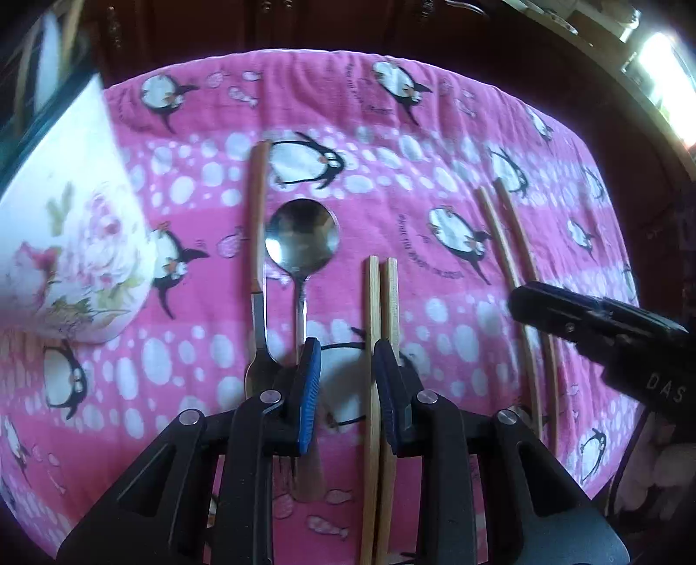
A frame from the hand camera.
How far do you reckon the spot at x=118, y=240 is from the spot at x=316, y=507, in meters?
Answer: Straight line: 0.154 m.
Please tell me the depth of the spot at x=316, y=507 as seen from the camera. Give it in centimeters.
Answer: Close to 9.7 cm.
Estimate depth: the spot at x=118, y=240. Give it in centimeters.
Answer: Maybe 8.5 cm.
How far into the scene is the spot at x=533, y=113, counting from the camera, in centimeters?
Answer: Maybe 20.9 cm.
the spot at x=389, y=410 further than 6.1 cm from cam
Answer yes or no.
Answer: yes
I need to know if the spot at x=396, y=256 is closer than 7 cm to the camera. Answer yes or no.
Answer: no
